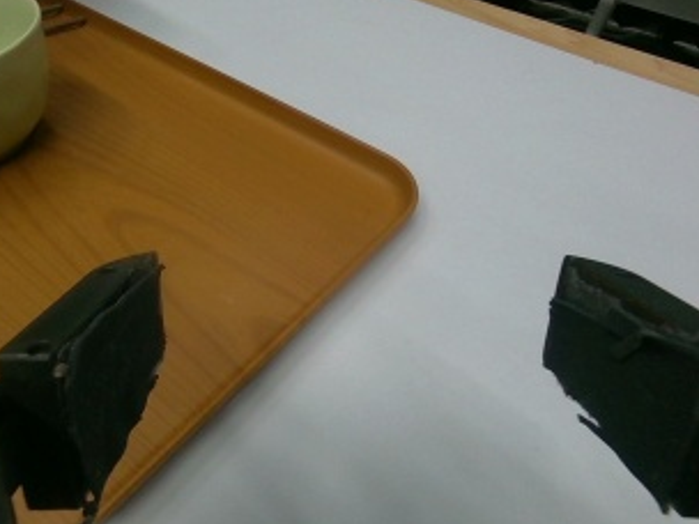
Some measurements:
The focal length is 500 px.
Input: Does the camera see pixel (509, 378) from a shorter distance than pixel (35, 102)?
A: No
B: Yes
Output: B: Yes
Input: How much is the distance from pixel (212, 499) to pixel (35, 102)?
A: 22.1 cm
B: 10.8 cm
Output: A: 22.1 cm
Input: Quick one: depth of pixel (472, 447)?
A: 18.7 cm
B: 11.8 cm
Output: A: 18.7 cm
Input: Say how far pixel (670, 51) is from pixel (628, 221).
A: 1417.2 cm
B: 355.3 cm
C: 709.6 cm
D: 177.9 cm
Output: D: 177.9 cm
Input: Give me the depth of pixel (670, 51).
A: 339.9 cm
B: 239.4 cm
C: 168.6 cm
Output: C: 168.6 cm
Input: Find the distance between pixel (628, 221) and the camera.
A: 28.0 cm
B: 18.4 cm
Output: A: 28.0 cm
